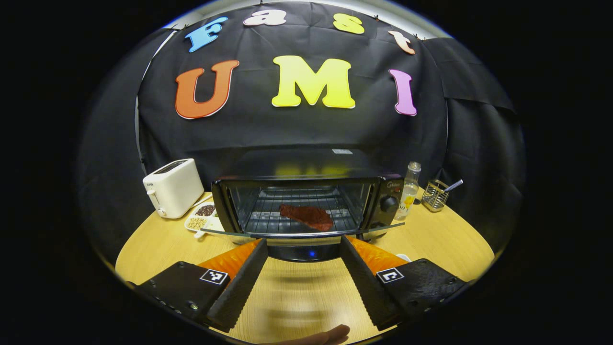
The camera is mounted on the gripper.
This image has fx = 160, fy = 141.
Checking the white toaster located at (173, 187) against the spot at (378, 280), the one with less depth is the spot at (378, 280).
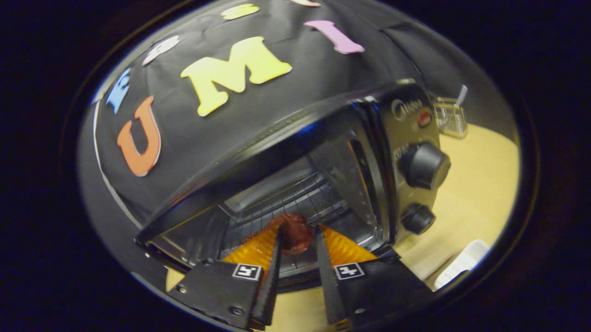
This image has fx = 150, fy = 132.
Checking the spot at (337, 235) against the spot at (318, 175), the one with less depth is the spot at (337, 235).
